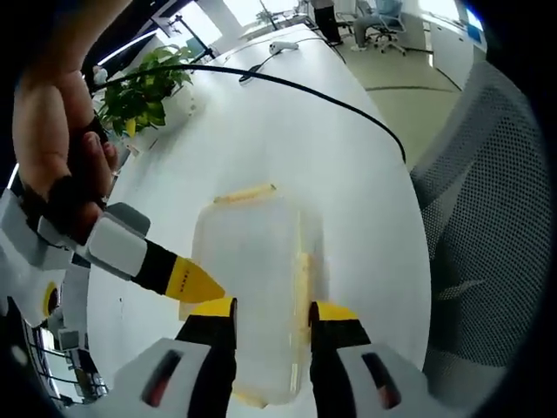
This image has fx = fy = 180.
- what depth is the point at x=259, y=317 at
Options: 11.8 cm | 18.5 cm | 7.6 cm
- 18.5 cm
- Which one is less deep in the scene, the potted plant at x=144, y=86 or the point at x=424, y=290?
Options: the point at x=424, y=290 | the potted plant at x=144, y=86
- the point at x=424, y=290
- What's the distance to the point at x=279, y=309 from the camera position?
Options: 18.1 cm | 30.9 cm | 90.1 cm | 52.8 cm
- 18.1 cm
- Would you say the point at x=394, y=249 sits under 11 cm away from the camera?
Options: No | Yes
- No
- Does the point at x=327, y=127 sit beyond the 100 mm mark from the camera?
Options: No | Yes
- Yes
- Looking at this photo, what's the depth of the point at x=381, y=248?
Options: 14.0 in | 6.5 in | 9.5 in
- 6.5 in
